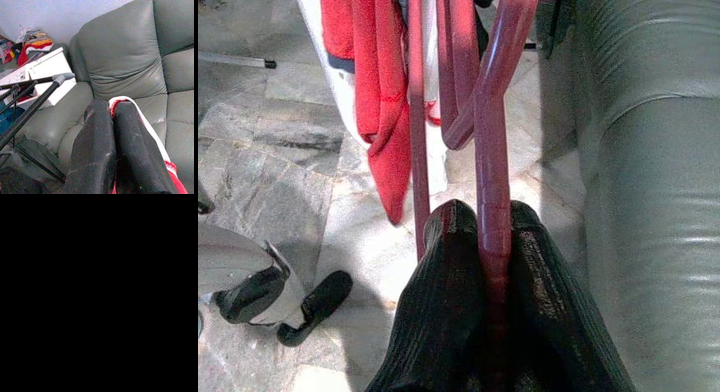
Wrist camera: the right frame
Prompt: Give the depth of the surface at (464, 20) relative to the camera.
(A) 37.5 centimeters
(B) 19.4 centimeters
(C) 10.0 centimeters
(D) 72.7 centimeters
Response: (C) 10.0 centimeters

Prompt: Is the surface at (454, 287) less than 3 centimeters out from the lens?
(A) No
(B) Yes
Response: (A) No

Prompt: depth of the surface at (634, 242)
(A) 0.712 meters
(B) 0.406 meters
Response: (B) 0.406 meters

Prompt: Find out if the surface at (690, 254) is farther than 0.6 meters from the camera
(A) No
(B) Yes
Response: (A) No

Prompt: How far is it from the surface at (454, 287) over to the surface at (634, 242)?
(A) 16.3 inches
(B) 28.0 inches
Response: (A) 16.3 inches

